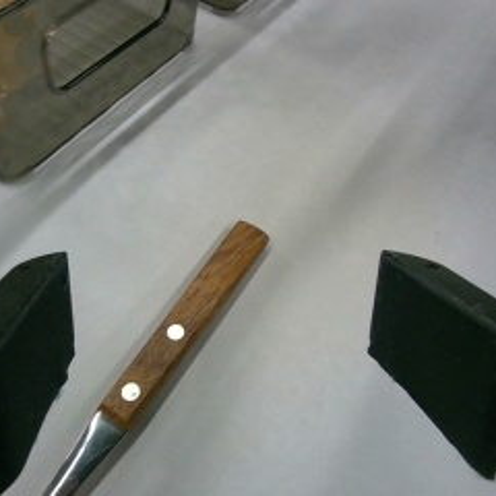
1. For my lab report, what is the width of the wooden handle?
1.3 centimetres
2. I need the length of the wooden handle.
a. 17.8 centimetres
b. 9.7 centimetres
c. 5.2 centimetres
d. 32.9 centimetres
b
